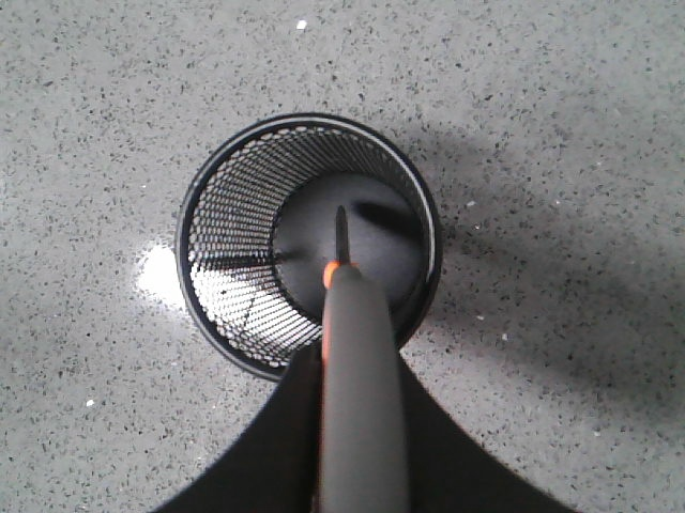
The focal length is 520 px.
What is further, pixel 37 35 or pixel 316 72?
pixel 37 35

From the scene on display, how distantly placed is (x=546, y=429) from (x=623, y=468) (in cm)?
3.8

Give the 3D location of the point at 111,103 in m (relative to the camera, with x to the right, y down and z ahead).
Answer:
(-0.131, -0.079, 0.294)

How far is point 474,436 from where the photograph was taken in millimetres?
256

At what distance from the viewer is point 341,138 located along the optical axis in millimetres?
183

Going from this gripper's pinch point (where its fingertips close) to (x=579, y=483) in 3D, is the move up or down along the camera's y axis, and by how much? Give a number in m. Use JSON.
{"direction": "down", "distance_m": 0.080}

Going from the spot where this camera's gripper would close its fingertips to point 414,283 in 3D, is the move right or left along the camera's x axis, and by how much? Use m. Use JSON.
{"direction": "right", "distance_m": 0.032}

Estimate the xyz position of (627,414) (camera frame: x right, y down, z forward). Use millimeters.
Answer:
(130, 78, 246)

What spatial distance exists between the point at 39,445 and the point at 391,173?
0.25m

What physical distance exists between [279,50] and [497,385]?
20.4cm

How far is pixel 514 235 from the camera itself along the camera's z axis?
25.6cm

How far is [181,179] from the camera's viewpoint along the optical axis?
285 millimetres

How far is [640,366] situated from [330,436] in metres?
0.23

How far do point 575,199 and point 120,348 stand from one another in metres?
0.25

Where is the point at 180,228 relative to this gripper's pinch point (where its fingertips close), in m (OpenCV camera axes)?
(-0.058, -0.038, 0.063)

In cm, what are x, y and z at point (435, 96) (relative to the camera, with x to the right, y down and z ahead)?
(4.5, -7.5, 26.5)

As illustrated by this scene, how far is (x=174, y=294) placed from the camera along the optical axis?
285 mm

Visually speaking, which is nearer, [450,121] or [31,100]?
[450,121]

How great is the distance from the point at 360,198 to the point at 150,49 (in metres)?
0.15

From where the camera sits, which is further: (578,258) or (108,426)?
(108,426)

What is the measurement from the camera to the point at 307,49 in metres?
0.28

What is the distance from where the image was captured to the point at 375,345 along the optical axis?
80 mm

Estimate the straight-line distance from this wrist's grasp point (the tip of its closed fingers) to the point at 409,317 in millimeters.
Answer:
57

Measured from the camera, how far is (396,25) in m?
0.27

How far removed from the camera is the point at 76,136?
0.30 meters
